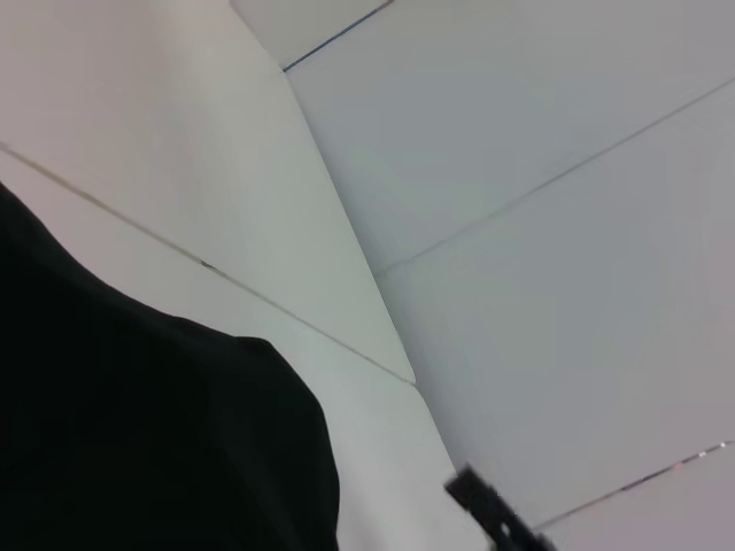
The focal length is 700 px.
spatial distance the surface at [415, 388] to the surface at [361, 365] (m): 0.165
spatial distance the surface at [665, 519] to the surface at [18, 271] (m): 0.659
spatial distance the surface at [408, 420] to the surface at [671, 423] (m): 0.272
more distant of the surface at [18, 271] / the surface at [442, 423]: surface at [442, 423]
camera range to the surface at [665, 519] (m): 0.706
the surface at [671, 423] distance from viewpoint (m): 0.729
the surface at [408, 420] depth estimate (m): 0.719
